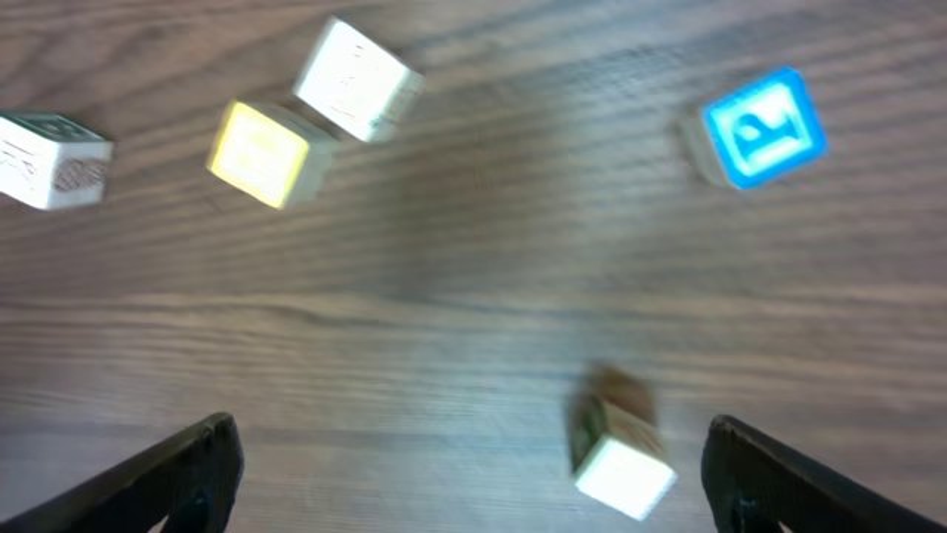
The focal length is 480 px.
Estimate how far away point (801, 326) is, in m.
0.20
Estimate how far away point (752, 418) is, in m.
0.21
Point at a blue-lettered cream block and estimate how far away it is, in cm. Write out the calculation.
Position in the image: (755, 133)
Edge pixels: (694, 162), (814, 107)
Size in the image = sqrt((814 - 694)**2 + (162 - 107)**2) = 132 px
Real size ~ 4.3 cm
Depth = focal length * real size / size in the image = 480 * 4.3 / 132 = 15.6 cm
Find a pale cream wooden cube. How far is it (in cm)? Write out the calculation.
Position in the image: (626, 475)
Edge pixels: (572, 435), (671, 486)
Size in the image = sqrt((671 - 572)**2 + (486 - 435)**2) = 111 px
Real size ~ 4.7 cm
Depth = focal length * real size / size in the image = 480 * 4.7 / 111 = 20.3 cm
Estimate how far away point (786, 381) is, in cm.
20.5
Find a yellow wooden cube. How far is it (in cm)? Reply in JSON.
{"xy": [271, 154], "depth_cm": 17.4}
